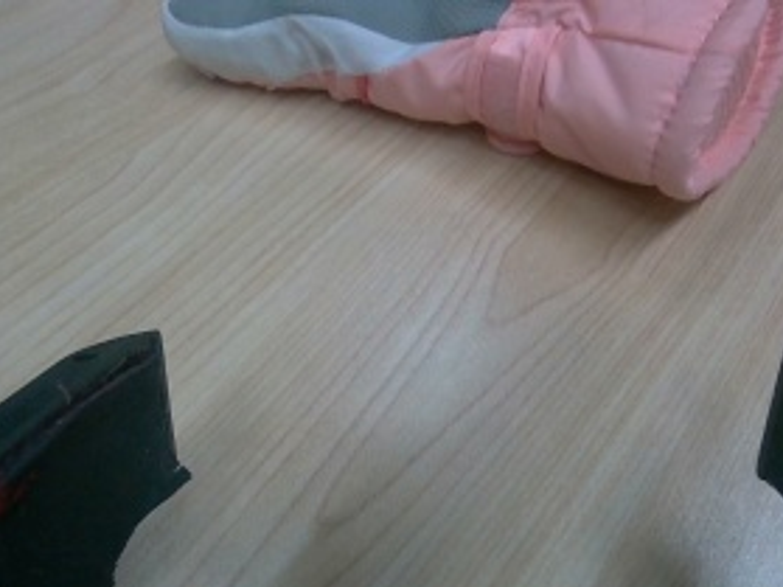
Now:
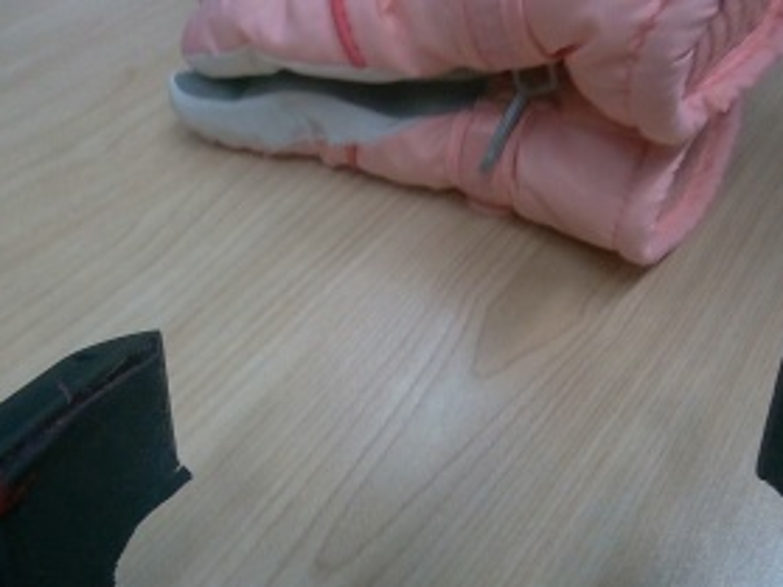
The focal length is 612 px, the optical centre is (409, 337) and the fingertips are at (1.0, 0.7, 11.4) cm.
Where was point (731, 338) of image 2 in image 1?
[768, 285]
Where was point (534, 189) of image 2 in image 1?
[563, 119]
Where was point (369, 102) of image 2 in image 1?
[382, 24]
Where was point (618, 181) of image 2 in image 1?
[659, 103]
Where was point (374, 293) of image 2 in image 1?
[382, 235]
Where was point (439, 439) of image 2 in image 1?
[450, 390]
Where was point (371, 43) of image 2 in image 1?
out of view
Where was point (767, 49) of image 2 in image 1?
out of view
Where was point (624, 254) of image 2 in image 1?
[663, 188]
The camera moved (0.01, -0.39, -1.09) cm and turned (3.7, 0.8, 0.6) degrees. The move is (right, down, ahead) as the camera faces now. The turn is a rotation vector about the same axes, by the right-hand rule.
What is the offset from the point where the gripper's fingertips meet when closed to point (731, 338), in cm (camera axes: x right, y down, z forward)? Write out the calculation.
Match in image 1: (768, 285)
Lens distortion: small
Corrected for the turn = (768, 285) rotated by (-3.7, -0.8, -0.6) degrees = (755, 321)
Parallax in x = 755 − 731 = 24 px
Pixels from centre = 755 − 409 = 346 px
Depth = (focal length × move right − pixels from centre × move ahead) ÷ parallax = (612 × 0.01 − 346 × (-1.09)) ÷ 24 = (6.12 − (-377.14)) ÷ 24 = 383.26 ÷ 24 = 16.0 cm
Right of the camera = (x − centre x) × depth ÷ focal length = (731 − 409) × 16.0 ÷ 612 = 8.4 cm
Down from the camera = (y − centre y) × depth ÷ focal length = (338 − 337) × 16.0 ÷ 612 = 0.0 cm
Offset = (right, down, depth) − fingertips = (8.4, 0.0, 16.0) − (1.0, 0.7, 11.4) = (7.4, -0.7, 4.6) cm
Between the fingers? no
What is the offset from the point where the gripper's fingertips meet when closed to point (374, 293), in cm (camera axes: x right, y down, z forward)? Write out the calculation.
Match in image 1: (382, 235)
Lens distortion: small
Corrected for the turn = (382, 235) rotated by (-3.7, -0.8, -0.6) degrees = (373, 276)
Parallax in y = 276 − 293 = -17 px
Pixels from centre = 276 − 337 = -61 px
Depth = (focal length × move down − pixels from centre × move ahead) ÷ parallax = (612 × (-0.39) − (-61) × (-1.09)) ÷ (-17) = (-238.68 − 66.49) ÷ (-17) = -305.17 ÷ (-17) = 18.0 cm
Right of the camera = (x − centre x) × depth ÷ focal length = (374 − 409) × 18.0 ÷ 612 = -1.0 cm
Down from the camera = (y − centre y) × depth ÷ focal length = (293 − 337) × 18.0 ÷ 612 = -1.3 cm
Offset = (right, down, depth) − fingertips = (-1.0, -1.3, 18.0) − (1.0, 0.7, 11.4) = (-2.0, -2.0, 6.6) cm
Between the fingers? no
